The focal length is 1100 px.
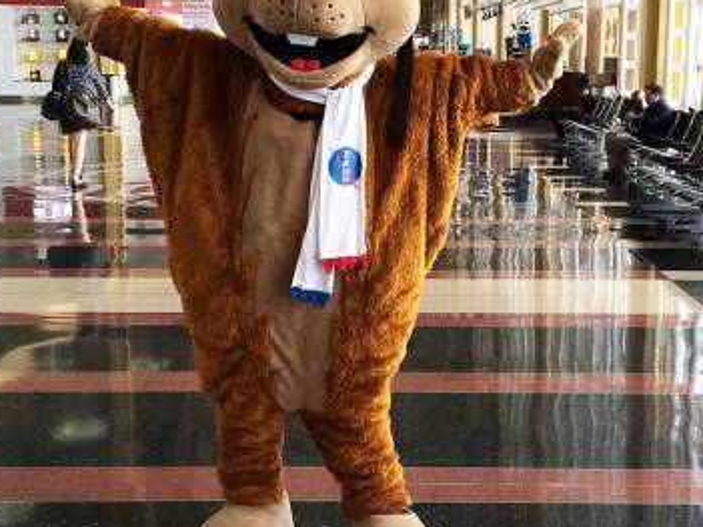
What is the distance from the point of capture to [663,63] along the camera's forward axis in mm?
19693

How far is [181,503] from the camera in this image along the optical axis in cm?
376

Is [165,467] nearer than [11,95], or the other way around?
[165,467]

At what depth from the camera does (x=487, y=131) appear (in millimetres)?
22902

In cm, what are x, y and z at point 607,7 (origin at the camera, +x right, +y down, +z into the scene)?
(586, -586, 2488)

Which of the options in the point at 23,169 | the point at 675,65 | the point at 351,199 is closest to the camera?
the point at 351,199

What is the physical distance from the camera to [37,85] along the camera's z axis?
4064cm

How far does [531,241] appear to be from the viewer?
904 cm

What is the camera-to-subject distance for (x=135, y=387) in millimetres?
5042

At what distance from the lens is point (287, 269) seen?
2.99 metres

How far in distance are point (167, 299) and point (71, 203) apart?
4893mm

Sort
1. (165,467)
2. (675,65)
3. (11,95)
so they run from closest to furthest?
(165,467)
(675,65)
(11,95)

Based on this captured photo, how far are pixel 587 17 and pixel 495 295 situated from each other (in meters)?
21.9

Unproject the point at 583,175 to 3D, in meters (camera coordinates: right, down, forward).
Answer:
(3.05, -1.16, 14.40)

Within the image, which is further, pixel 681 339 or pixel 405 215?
pixel 681 339

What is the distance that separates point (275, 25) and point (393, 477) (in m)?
1.34

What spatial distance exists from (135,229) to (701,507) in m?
6.80

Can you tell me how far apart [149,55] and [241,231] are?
0.59 metres

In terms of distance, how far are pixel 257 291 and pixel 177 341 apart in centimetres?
293

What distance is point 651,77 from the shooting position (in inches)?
792

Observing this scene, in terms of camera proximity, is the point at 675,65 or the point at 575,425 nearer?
the point at 575,425

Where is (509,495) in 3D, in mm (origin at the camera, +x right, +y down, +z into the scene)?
(545, 798, 3823)

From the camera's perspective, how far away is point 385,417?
317 cm
